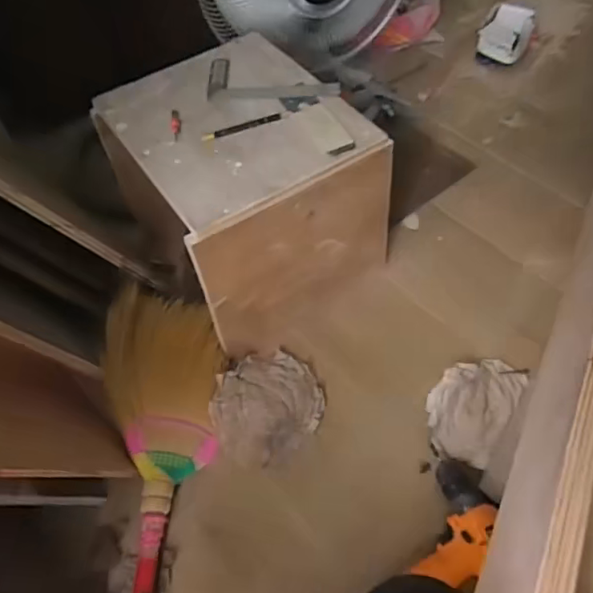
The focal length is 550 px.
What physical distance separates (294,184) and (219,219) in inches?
4.19

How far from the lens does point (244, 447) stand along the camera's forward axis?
32.92 inches

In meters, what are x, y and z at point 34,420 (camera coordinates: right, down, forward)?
(-0.308, 0.146, 0.647)

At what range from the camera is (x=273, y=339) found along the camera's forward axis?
94.0 cm

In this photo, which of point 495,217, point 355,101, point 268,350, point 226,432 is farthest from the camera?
point 355,101

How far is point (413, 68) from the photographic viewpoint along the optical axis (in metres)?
1.31

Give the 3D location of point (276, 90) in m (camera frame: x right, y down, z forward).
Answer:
(-0.029, -0.307, 0.824)

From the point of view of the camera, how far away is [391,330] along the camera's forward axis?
35.67 inches

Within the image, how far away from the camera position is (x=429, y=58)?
1.32 m

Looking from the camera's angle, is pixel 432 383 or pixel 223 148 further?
pixel 432 383

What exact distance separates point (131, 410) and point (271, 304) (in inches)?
10.56

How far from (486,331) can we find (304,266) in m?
0.32

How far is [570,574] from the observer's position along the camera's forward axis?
26.2 centimetres

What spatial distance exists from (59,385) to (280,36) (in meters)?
0.79

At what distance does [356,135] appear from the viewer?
75.2 cm

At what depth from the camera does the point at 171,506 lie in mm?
787

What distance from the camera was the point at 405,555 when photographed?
2.522ft

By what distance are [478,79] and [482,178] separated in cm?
37.0

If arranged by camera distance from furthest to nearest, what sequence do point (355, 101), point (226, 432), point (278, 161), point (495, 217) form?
point (355, 101)
point (495, 217)
point (226, 432)
point (278, 161)

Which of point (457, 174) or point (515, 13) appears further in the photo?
point (515, 13)

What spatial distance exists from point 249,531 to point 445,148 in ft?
2.63

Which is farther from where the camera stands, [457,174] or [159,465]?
[457,174]

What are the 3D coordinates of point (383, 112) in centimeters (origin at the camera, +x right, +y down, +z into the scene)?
(18.8, -39.8, 119.3)
